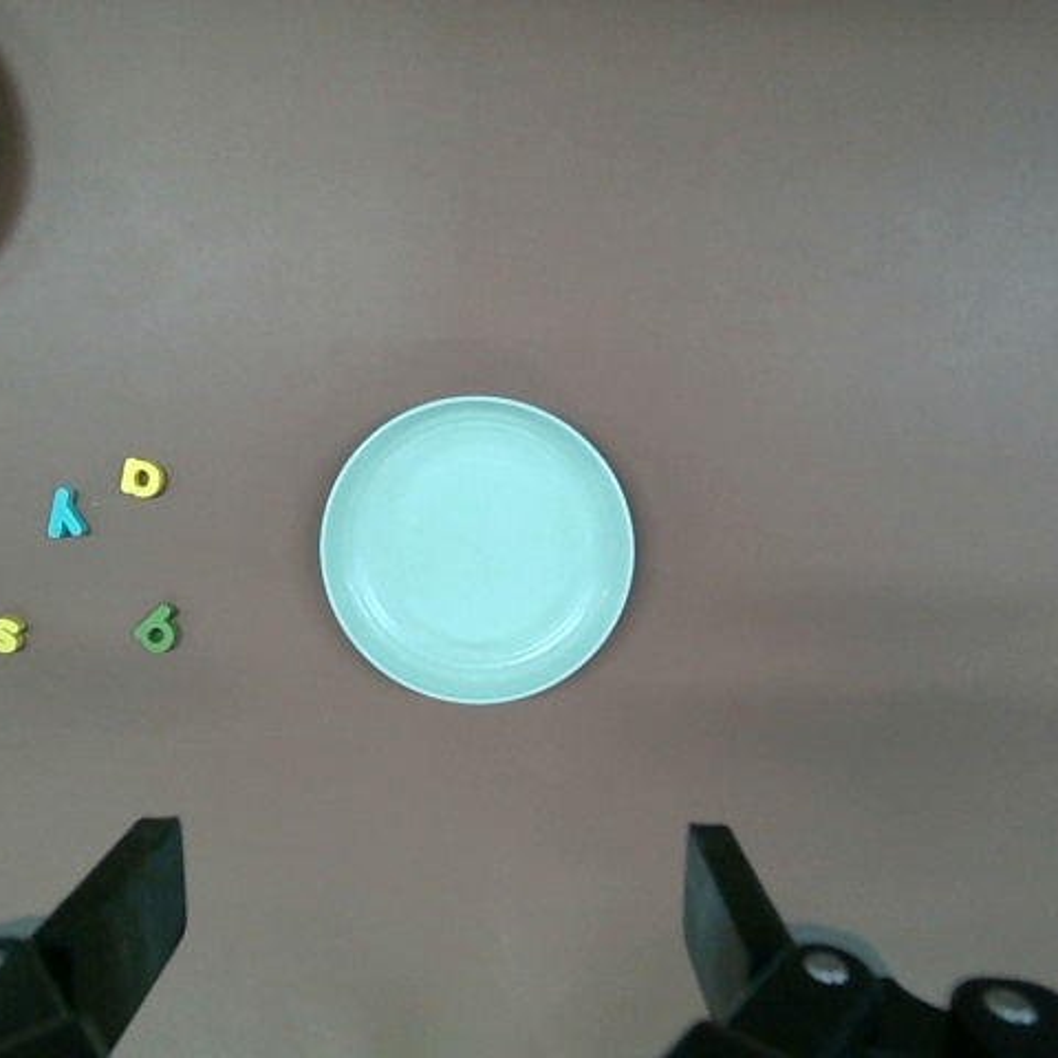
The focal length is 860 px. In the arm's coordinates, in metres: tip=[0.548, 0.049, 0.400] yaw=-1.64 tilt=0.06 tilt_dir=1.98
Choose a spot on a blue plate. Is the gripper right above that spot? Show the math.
Blue plate: pixel (477, 523)
Going straight down, the gripper lands at: (509, 536)
Error right in the picture ≈ -0.021 m
Error up in the picture ≈ 0.009 m
Picture right, in the arm's axes = (cos(yaw), sin(yaw)) = (cos(-1.64), sin(-1.64)) = (-0.069, -0.998)
Picture up, in the arm's axes = (-sin(yaw), cos(yaw)) = (0.998, -0.069)
Move = error right * picture right + error up * picture up = -0.021 * (-0.069, -0.998) + 0.009 * (0.998, -0.069) = (0.010, 0.020) m
Target = tip + move = (0.548, 0.049) + (0.010, 0.020) = (0.558, 0.069) m
Length of the move = sqrt(0.010^2 + 0.020^2) = 0.022 m
Lined up (within 0.02 m)? 0.022 >= 0.02, so no
